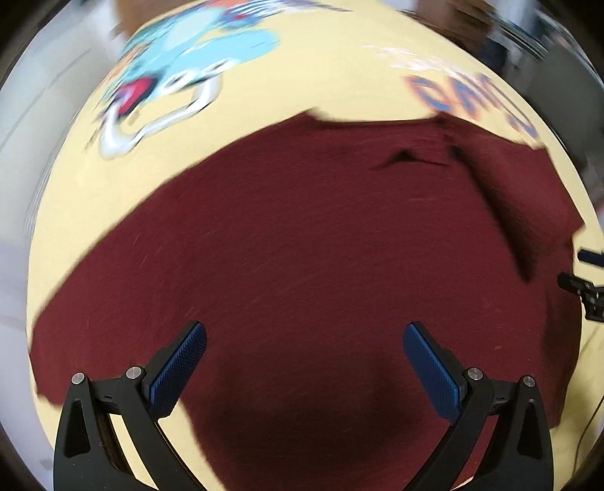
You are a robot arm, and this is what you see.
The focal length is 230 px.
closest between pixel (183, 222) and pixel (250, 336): pixel (250, 336)
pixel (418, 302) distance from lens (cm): 17
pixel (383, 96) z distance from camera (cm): 26
